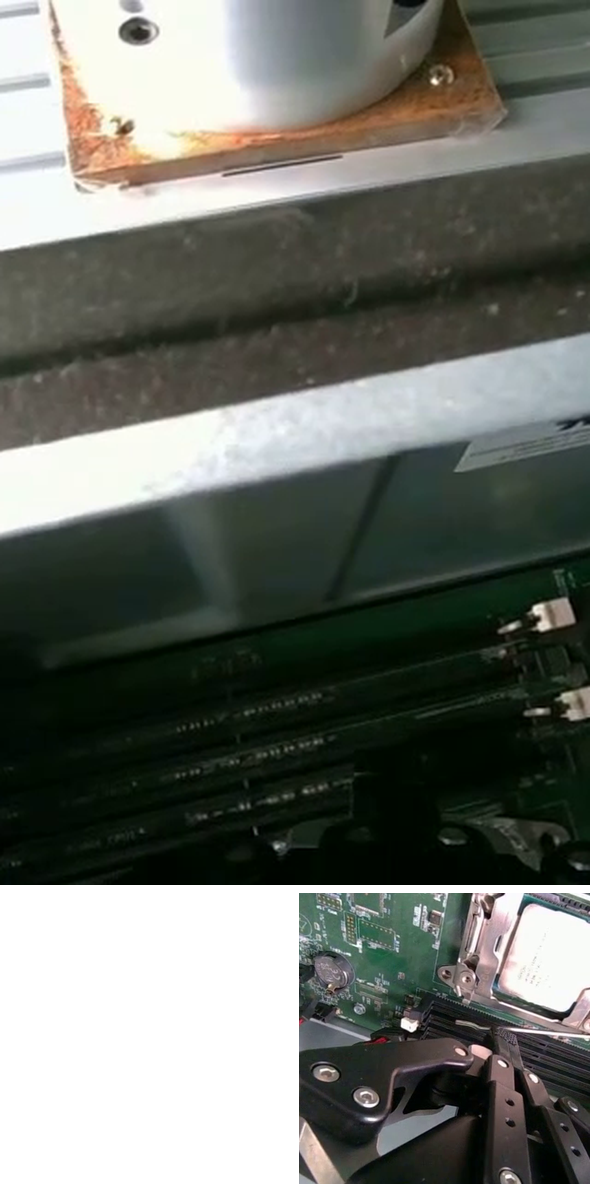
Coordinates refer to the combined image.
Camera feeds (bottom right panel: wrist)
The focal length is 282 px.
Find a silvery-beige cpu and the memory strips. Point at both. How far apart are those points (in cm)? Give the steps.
Silvery-beige cpu: at (556, 957), depth: about 12.5 cm
Memory strips: at (585, 1062), depth: about 16.9 cm
Difference across the image: about 5.6 cm
Depth difference = 16.9 - 12.5 = 4.4 cm
Total distance = sqrt(difference across the image^2 + depth difference^2) = sqrt(5.6^2 + 4.4^2) = 7.1 cm
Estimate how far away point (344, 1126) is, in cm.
6.7
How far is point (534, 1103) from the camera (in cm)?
10.9
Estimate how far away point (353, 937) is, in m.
0.15
